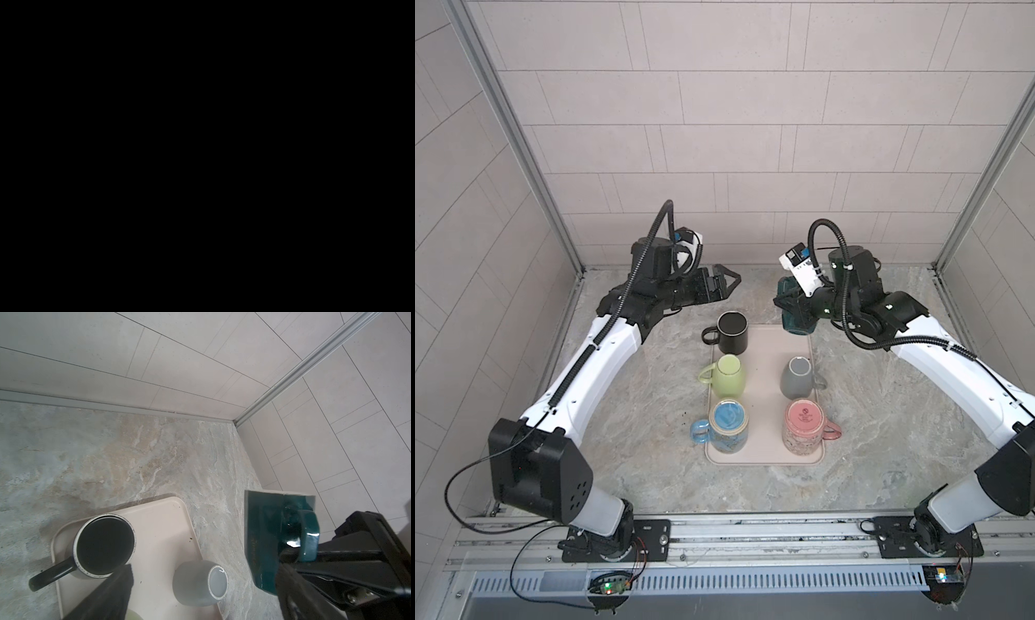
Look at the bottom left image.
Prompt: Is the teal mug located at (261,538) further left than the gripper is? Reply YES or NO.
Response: NO

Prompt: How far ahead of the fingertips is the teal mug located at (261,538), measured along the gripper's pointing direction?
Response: 0.090 m

